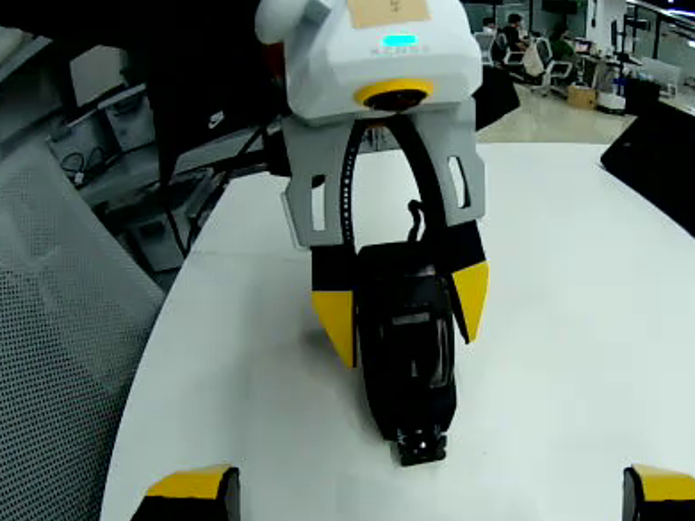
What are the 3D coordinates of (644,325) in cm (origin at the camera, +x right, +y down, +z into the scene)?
(21.6, 4.5, 21.3)

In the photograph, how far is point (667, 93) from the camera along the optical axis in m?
3.400

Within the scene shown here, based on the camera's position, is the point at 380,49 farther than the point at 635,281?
No

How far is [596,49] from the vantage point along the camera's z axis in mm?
3690

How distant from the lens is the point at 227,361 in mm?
256

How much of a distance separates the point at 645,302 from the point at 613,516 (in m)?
0.184

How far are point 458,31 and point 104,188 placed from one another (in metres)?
1.313

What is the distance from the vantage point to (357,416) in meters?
0.204

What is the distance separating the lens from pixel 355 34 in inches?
4.14

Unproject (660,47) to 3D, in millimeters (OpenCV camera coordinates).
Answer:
(4411, -3456, 3556)

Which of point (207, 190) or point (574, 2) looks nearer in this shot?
point (207, 190)

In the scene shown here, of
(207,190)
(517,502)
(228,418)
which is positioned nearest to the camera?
(517,502)

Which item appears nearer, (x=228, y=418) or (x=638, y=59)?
(x=228, y=418)

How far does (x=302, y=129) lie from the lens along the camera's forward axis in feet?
0.549

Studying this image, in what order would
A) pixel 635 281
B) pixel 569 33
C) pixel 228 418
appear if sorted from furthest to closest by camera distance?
pixel 569 33 > pixel 635 281 > pixel 228 418

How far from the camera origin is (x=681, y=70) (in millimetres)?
3447

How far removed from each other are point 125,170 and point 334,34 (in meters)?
1.304

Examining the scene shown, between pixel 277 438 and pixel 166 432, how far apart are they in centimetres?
8.1

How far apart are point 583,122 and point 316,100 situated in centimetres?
407.5

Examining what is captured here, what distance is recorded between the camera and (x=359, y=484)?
0.553ft

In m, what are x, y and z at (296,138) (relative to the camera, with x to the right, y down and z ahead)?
(-0.025, -0.056, 0.169)

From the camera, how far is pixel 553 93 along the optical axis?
4.148 m

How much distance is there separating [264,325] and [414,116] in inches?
7.34
